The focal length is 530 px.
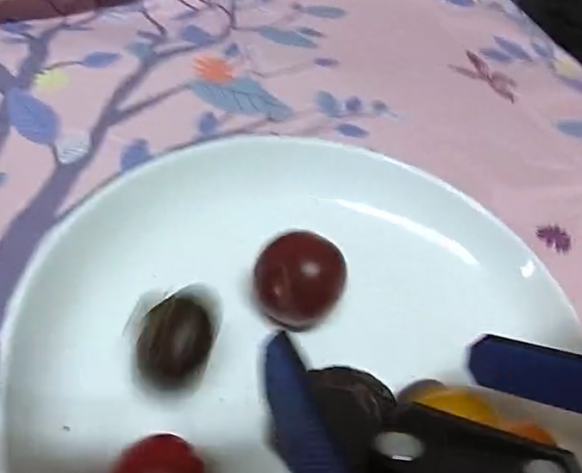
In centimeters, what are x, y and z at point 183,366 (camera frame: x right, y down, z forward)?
(-3.5, 4.4, 17.2)

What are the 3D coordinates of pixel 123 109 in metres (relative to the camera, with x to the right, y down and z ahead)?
(-0.100, -0.078, 0.305)

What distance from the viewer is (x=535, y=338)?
244mm

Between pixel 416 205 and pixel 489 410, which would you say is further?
pixel 416 205

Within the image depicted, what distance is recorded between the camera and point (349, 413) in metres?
0.096

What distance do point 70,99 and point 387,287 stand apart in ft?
0.712

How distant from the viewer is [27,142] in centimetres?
27.1

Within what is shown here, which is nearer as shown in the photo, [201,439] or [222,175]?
[201,439]

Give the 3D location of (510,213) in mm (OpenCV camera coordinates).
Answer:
(144, -13, 324)

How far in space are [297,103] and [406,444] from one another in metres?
0.289

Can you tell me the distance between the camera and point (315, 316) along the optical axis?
0.215m

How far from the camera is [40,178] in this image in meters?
0.256

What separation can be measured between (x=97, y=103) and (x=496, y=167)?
0.893 ft

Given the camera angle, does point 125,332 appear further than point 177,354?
Yes

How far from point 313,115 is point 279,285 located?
167mm

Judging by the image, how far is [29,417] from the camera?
15.3 cm

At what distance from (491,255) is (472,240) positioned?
13mm

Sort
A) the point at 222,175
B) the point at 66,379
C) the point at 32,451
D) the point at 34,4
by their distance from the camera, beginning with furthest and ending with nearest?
the point at 34,4
the point at 222,175
the point at 66,379
the point at 32,451

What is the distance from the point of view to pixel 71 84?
0.308 m

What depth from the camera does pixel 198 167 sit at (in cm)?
24.6

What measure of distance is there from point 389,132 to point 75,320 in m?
0.243

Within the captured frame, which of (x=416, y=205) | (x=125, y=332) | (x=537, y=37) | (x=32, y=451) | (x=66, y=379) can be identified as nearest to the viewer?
(x=32, y=451)

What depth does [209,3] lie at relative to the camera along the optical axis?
43.1 centimetres
